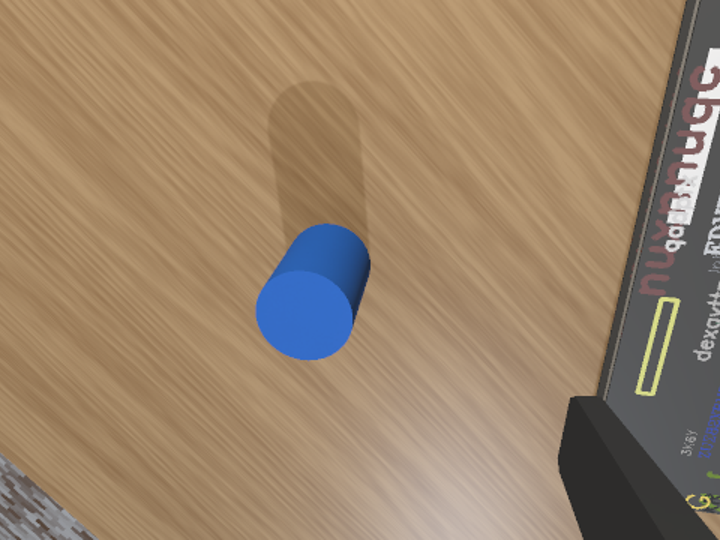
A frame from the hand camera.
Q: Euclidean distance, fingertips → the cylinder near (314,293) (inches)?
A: Distance is 2.4 in.
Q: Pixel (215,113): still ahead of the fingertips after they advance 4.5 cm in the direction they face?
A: yes
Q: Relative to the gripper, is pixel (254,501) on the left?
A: yes
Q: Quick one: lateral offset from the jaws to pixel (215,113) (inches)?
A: Looks like 1.0 in left.
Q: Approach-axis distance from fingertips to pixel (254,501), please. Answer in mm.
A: 94 mm along the approach axis.
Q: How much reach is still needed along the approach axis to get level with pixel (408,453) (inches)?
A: It's 3.4 in.
